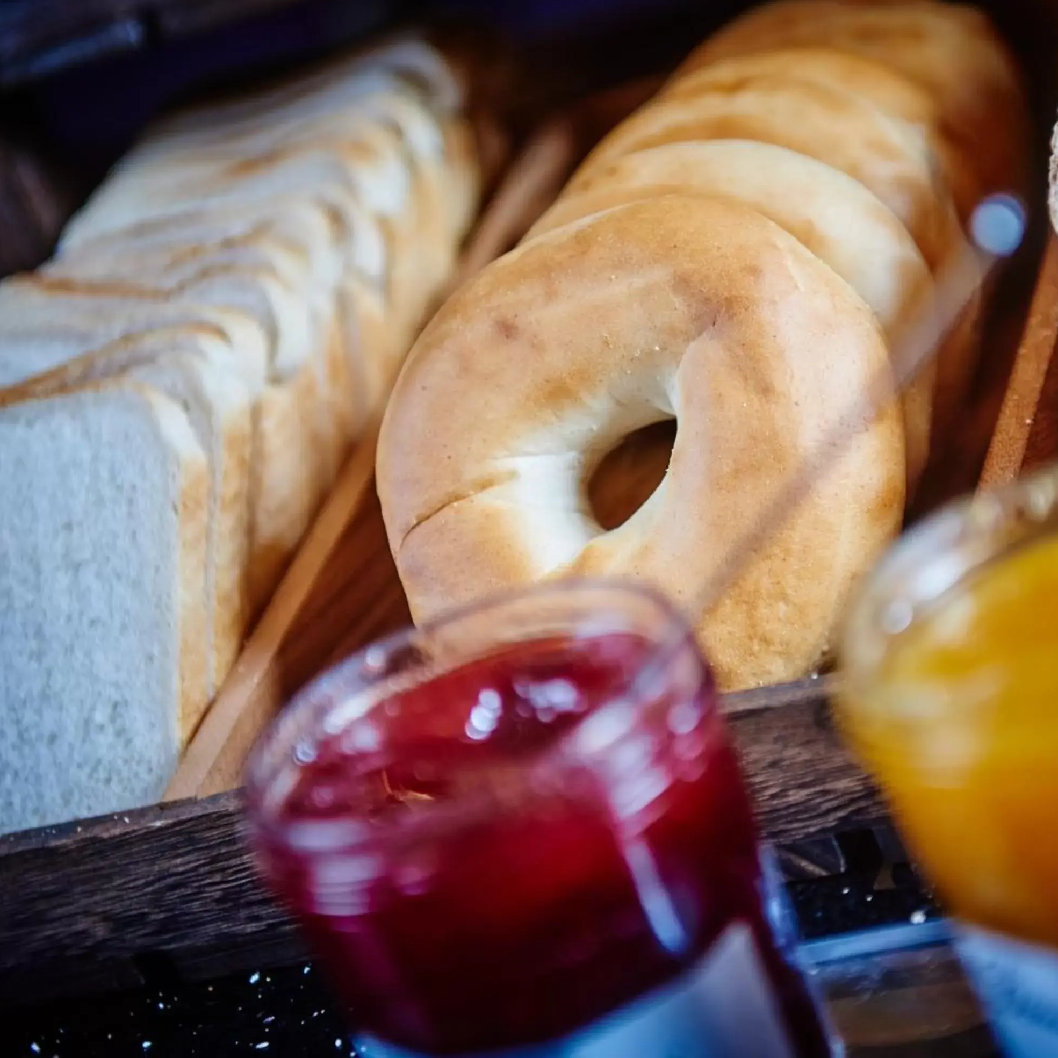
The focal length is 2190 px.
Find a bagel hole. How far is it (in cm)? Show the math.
Pixel: (630, 474)
Edges: (594, 519), (671, 420)
Apparent span = sqrt((671 - 594)^2 + (519 - 420)^2) = 125 px
True span ≈ 2.8 cm
Depth = focal length * true span / apparent span = 2190 * 2.8 / 125 = 49.1 cm
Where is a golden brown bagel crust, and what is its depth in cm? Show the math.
Pixel: (623, 375)
Edges: (386, 414), (899, 438)
Apparent span = sqrt((899 - 386)^2 + (438 - 414)^2) = 514 px
True span ≈ 10.2 cm
Depth = focal length * true span / apparent span = 2190 * 10.2 / 514 = 43.5 cm
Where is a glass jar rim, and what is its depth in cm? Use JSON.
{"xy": [1034, 508], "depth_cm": 30.3}
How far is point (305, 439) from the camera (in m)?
0.523
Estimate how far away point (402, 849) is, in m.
0.289
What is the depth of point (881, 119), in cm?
49.4
